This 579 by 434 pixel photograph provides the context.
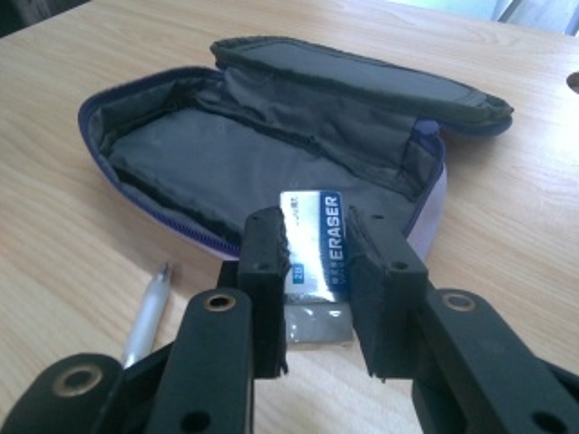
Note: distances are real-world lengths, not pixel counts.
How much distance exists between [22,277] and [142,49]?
0.884 ft

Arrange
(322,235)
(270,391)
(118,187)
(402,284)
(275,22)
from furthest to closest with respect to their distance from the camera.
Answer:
1. (275,22)
2. (118,187)
3. (270,391)
4. (322,235)
5. (402,284)

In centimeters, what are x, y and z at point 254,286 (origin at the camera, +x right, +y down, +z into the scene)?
(-0.7, 1.3, 7.4)

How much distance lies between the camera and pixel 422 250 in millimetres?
198

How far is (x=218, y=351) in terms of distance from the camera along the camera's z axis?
5.7cm

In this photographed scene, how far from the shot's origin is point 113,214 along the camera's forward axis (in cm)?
24.1

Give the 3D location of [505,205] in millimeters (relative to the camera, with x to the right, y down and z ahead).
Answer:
(128, -7, 235)

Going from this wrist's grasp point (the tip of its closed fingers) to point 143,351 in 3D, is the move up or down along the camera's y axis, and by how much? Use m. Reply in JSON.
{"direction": "down", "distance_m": 0.052}

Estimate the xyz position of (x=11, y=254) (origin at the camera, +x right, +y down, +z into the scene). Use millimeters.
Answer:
(-161, 22, 223)

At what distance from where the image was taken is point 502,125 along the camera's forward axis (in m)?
0.240

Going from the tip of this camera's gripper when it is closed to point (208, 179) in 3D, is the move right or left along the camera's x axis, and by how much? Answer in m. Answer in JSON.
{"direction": "left", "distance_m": 0.057}

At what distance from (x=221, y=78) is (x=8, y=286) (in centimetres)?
19.8

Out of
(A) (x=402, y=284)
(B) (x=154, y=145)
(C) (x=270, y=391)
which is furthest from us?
(B) (x=154, y=145)

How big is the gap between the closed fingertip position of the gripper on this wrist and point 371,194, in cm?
12.9

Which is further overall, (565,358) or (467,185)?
(467,185)

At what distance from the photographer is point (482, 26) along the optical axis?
400 mm

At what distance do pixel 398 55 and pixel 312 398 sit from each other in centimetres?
31.4

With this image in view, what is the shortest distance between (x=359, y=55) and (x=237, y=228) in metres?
0.240

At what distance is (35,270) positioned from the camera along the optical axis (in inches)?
8.44

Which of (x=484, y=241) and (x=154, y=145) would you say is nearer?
(x=484, y=241)

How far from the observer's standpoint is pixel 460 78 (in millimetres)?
333

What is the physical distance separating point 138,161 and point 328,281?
0.198 metres

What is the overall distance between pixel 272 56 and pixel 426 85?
0.379ft

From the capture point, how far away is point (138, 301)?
0.200m

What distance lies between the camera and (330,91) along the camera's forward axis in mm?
260

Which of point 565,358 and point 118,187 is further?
point 118,187

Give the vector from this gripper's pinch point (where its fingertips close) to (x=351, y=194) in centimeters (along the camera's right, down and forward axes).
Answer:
(3.0, -2.2, 12.0)
